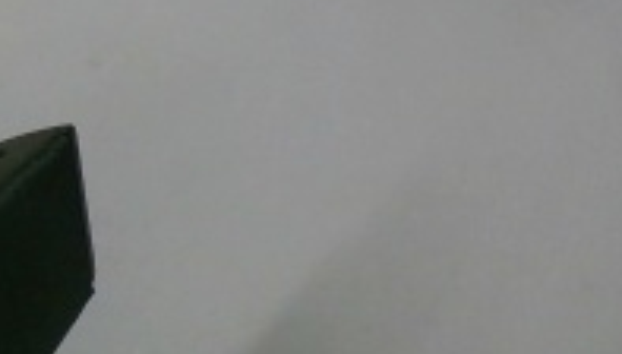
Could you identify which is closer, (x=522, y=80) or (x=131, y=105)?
(x=131, y=105)

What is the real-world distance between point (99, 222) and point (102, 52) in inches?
2.26

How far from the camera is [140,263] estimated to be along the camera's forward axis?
0.538 ft

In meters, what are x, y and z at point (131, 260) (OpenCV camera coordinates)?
(-0.042, 0.019, 0.164)

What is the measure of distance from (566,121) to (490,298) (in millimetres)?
69

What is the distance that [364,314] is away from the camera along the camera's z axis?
0.16 m

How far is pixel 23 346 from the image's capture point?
80 millimetres

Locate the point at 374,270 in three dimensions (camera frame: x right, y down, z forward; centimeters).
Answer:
(1.6, 2.3, 16.9)

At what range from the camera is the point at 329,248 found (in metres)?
0.17

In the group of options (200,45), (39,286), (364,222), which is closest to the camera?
(39,286)

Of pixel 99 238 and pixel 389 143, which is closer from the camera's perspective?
pixel 99 238

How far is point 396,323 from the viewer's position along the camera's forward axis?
0.16 meters

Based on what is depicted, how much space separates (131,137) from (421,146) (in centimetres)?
7.9

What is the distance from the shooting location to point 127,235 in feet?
0.55

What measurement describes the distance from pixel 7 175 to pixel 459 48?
166mm

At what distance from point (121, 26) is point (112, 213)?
0.07m

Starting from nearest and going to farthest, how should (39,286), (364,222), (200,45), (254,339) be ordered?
(39,286), (254,339), (364,222), (200,45)

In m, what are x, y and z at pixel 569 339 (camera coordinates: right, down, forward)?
(0.063, 0.039, 0.164)

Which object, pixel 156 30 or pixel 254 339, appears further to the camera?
pixel 156 30

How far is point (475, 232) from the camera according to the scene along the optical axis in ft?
0.59

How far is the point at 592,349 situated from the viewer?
0.16 metres

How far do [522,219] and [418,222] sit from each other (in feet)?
0.10

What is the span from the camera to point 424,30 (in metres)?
0.22
